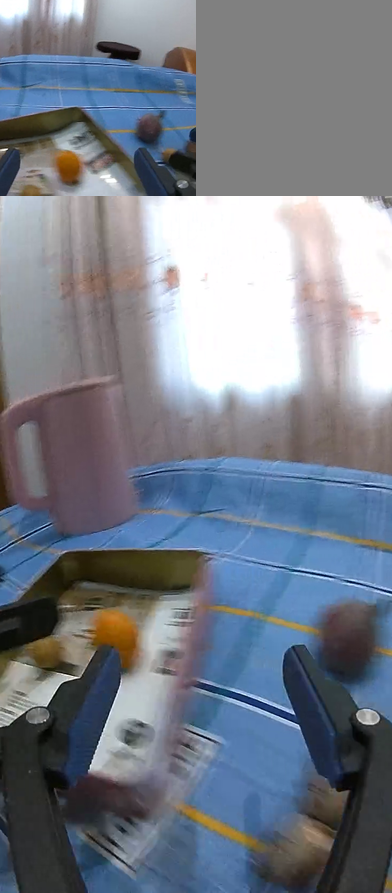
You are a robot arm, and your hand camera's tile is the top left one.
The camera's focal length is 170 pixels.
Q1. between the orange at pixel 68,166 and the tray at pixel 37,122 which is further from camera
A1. The tray, I'd say.

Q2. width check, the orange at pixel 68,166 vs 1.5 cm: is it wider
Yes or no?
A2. yes

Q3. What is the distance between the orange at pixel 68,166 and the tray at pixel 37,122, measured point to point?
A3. Straight line: 92 mm.

